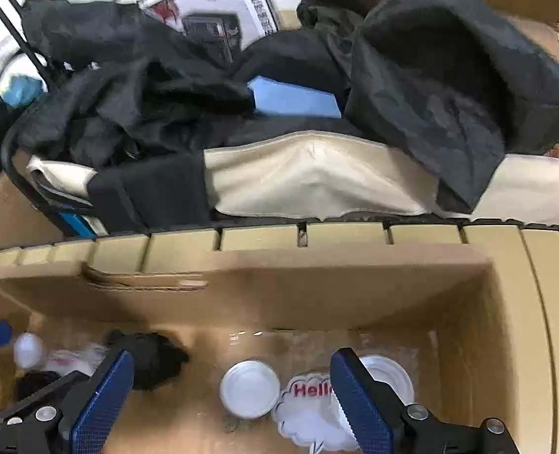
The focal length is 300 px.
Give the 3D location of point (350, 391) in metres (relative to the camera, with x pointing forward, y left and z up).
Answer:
(0.087, -0.025, -0.052)

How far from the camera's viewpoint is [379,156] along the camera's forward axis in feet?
0.710

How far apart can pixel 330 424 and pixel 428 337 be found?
0.071 m

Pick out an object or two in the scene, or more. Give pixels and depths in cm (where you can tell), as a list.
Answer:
- open cardboard box (287, 291): 13.0 cm
- white cap (388, 379)
- black wad (154, 360): 13.8 cm
- round silver tin lid (250, 387): 13.7 cm

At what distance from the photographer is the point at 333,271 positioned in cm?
11.6

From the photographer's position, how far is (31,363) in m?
0.153

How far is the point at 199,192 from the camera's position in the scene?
0.263 meters

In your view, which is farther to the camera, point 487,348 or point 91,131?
point 91,131

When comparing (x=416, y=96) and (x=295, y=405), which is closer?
(x=295, y=405)

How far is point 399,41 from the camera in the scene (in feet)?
0.528

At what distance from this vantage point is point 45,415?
50mm

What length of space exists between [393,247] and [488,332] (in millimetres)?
54

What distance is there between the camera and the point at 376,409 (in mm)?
71

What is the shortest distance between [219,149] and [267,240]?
0.297 ft

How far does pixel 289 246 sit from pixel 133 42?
0.410 m

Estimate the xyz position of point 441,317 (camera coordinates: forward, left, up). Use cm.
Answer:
(13.8, -8.7, -4.3)

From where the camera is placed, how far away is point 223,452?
0.124 metres

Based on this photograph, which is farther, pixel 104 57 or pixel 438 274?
pixel 104 57
